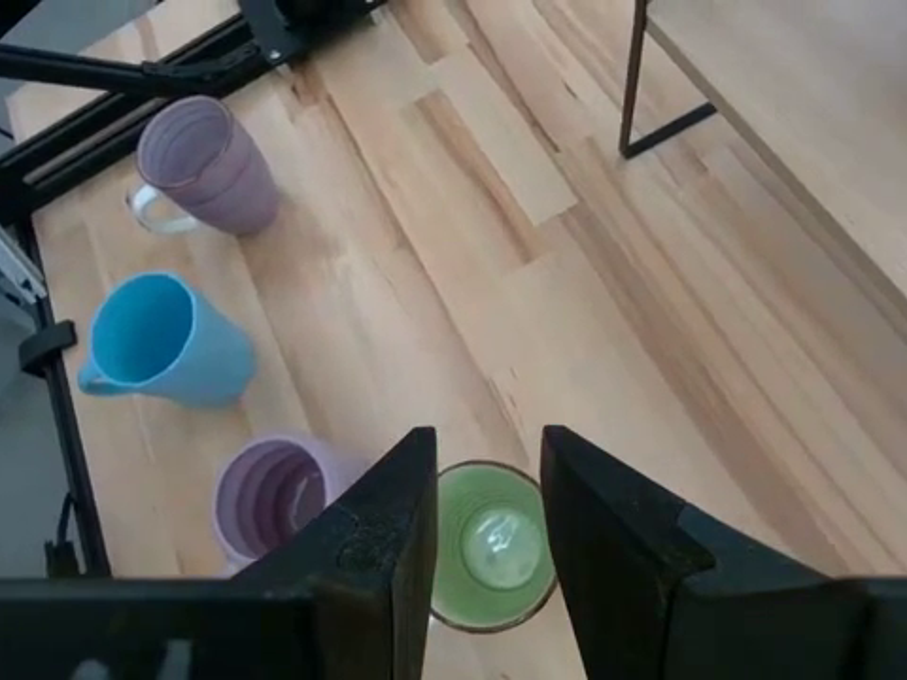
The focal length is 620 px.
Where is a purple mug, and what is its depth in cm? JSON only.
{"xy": [201, 161], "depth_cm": 50.0}
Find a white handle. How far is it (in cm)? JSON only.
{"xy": [146, 195], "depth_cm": 49.1}
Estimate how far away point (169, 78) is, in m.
0.590
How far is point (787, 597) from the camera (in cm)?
4.3
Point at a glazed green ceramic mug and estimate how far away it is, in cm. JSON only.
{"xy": [494, 569], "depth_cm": 41.3}
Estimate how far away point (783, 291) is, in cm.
43.3
